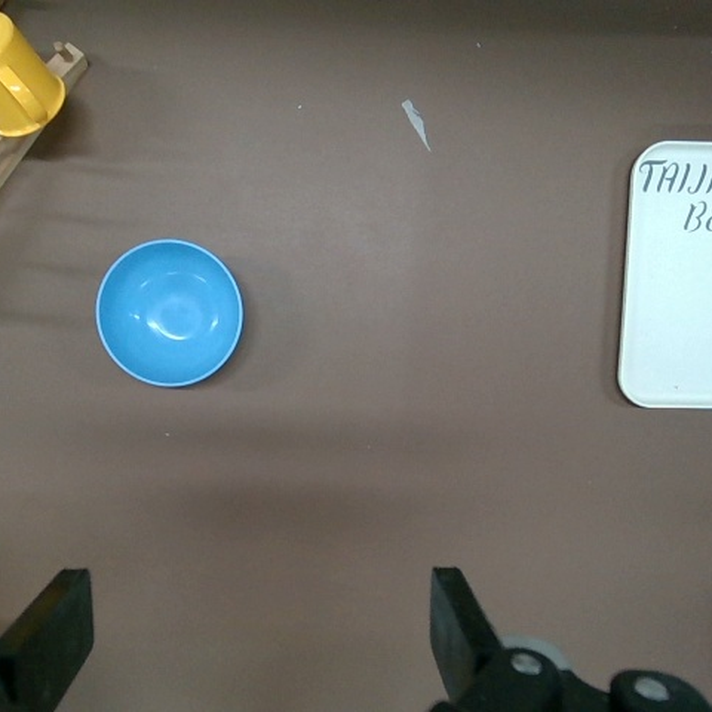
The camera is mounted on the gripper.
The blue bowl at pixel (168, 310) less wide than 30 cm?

Yep.

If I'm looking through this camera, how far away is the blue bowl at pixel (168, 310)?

The depth is 56.4 cm.

